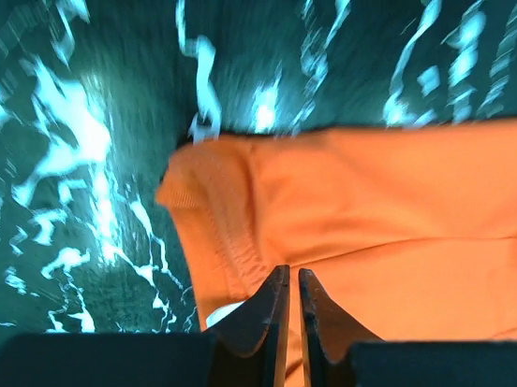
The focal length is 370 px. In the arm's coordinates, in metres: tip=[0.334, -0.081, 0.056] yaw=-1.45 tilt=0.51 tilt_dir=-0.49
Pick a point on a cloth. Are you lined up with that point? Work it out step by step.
Cloth: pixel (443, 233)
Going straight down, the gripper lands at: (272, 235)
Error right in the image ~ 0.105 m
Error up in the image ~ -0.015 m
Image right, in the arm's axes = (cos(yaw), sin(yaw)) = (cos(-1.45), sin(-1.45)) = (0.121, -0.993)
Image up, in the arm's axes = (-sin(yaw), cos(yaw)) = (0.993, 0.121)
Move = error right * image right + error up * image up = 0.105 * (0.121, -0.993) + (-0.015) * (0.993, 0.121) = (-0.002, -0.106) m
Target = tip + move = (0.334, -0.081) + (-0.002, -0.106) = (0.332, -0.187) m
Length of the move = sqrt((-0.002)**2 + (-0.106)**2) = 0.106 m
Lined up (within 0.02 m)? 0.106 >= 0.02, so no
